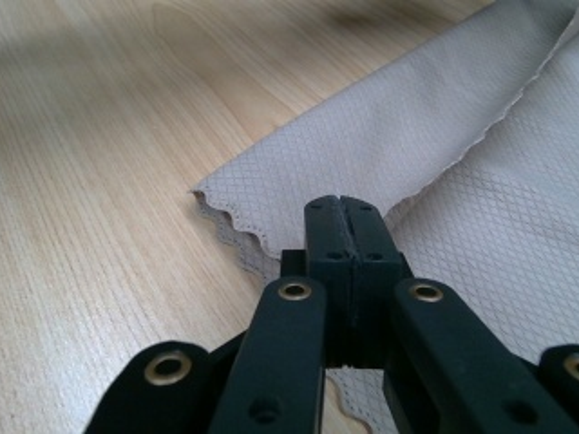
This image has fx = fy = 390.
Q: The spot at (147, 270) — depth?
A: 135 millimetres
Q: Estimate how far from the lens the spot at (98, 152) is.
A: 167 millimetres
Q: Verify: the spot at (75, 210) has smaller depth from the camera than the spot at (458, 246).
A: No
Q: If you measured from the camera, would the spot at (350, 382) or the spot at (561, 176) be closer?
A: The spot at (350, 382)
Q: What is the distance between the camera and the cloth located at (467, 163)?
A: 156 millimetres
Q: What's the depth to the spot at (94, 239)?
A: 143 millimetres
